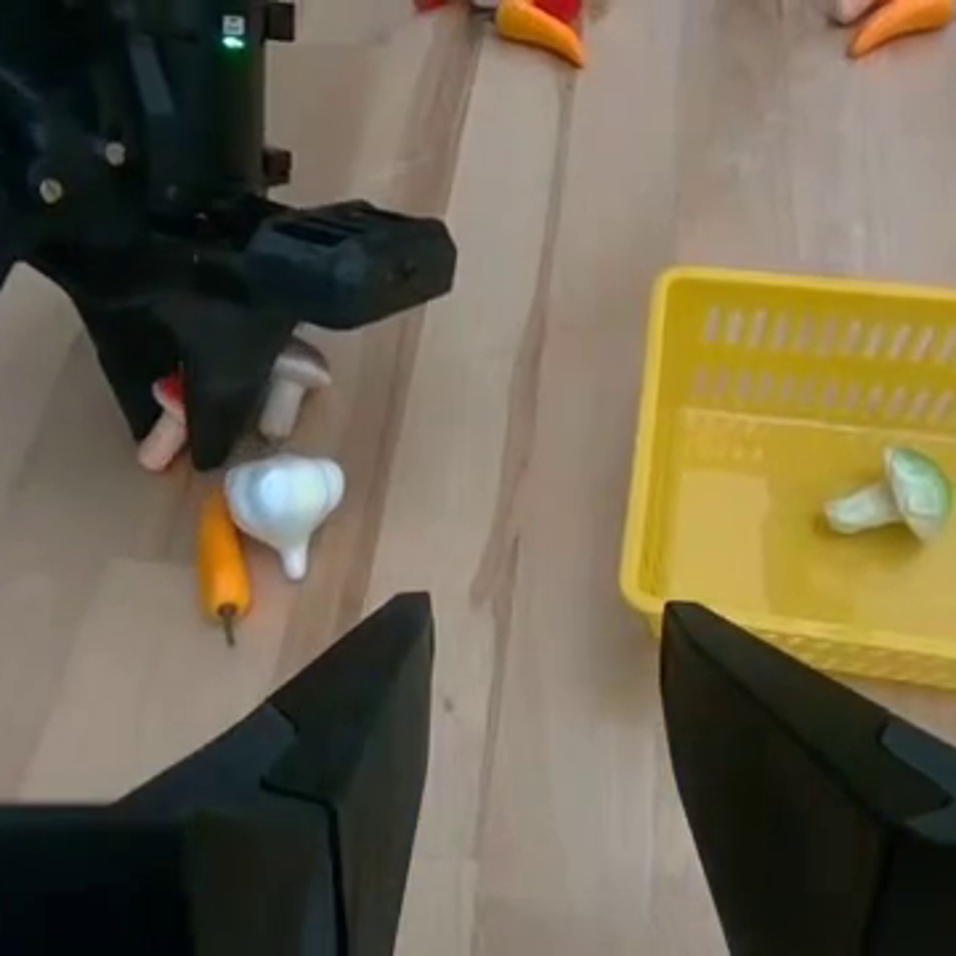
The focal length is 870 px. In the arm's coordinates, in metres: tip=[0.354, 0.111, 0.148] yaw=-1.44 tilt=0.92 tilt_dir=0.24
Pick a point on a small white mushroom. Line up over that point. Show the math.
Small white mushroom: pixel (301, 367)
Going straight down, the gripper lands at: (591, 843)
Error right in the picture ≈ -0.089 m
Error up in the picture ≈ 0.151 m
Picture right, in the arm's axes = (cos(yaw), sin(yaw)) = (cos(-1.44), sin(-1.44)) = (0.130, -0.991)
Picture up, in the arm's axes = (-sin(yaw), cos(yaw)) = (0.991, 0.130)
Move = error right * picture right + error up * picture up = -0.089 * (0.130, -0.991) + 0.151 * (0.991, 0.130) = (0.138, 0.108) m
Target = tip + move = (0.354, 0.111) + (0.138, 0.108) = (0.492, 0.219) m
Length of the move = sqrt(0.138^2 + 0.108^2) = 0.175 m
Lined up before moving (within 0.02 m)? 0.175 >= 0.02, so no
